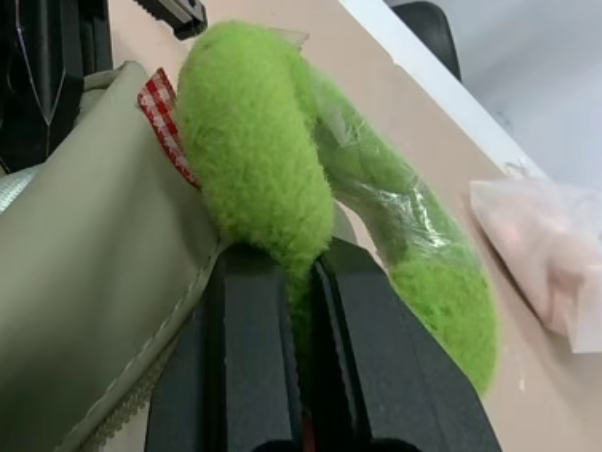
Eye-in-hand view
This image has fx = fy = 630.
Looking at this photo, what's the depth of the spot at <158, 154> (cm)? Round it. approx. 10 cm
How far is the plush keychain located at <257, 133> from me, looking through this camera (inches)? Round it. approx. 4 in
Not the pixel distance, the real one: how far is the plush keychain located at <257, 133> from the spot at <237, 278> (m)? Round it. approx. 0.02 m
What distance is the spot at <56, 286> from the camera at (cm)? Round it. approx. 9 cm
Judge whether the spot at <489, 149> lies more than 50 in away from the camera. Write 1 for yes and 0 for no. 0
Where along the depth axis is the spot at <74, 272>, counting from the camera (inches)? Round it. approx. 3 in
